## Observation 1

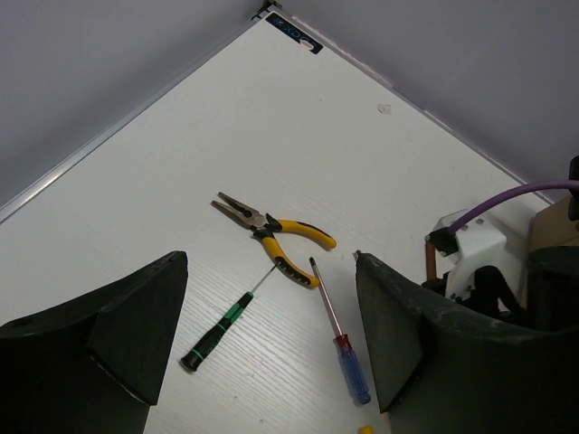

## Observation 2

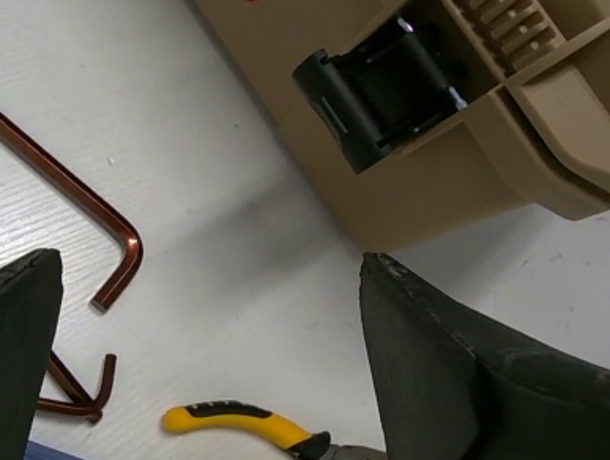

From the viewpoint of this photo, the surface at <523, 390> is 0.071 meters away.
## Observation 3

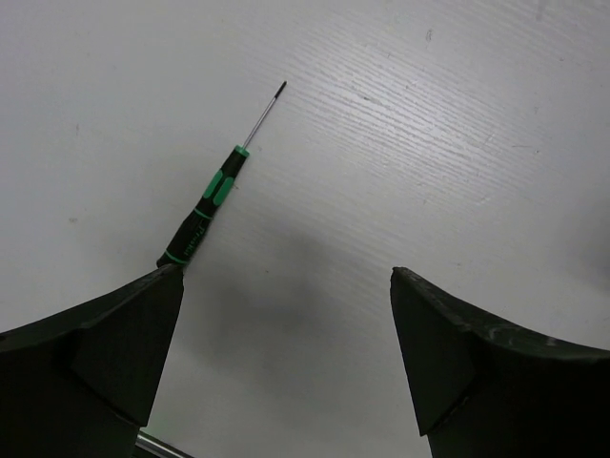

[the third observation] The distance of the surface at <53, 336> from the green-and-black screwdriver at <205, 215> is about 0.170 meters.
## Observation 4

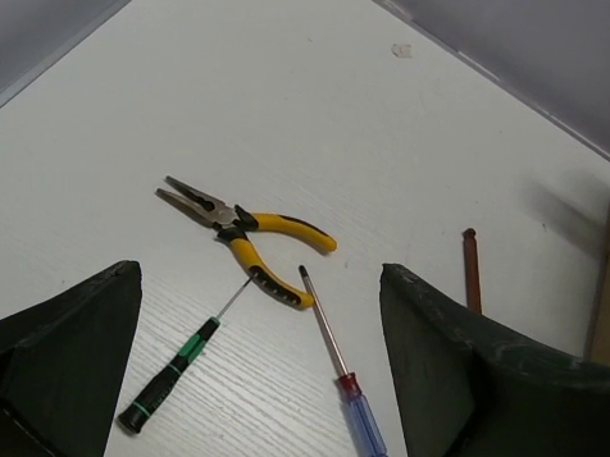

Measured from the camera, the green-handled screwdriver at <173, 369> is 0.361 meters away.
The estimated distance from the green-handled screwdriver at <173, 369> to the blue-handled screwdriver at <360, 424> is 0.150 meters.
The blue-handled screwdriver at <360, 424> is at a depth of 0.394 meters.
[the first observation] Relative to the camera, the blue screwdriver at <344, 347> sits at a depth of 0.397 meters.
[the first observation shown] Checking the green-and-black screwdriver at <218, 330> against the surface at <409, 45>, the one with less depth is the green-and-black screwdriver at <218, 330>.
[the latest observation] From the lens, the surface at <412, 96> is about 0.590 meters away.
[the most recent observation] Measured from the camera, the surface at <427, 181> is 0.541 meters away.
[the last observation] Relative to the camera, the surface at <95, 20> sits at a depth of 0.474 meters.
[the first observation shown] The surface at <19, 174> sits 0.379 meters from the camera.
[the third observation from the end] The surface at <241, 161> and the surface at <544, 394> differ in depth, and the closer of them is the surface at <544, 394>.
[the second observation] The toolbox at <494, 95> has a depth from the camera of 0.252 meters.
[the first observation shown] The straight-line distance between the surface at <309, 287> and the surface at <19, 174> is 0.346 meters.
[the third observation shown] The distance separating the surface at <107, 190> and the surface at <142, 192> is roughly 0.025 meters.
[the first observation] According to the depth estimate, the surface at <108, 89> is 0.437 meters from the camera.
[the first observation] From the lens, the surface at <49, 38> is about 0.325 meters away.
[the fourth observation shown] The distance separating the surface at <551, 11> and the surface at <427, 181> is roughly 0.272 meters.
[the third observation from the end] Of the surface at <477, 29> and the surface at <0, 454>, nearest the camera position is the surface at <0, 454>.
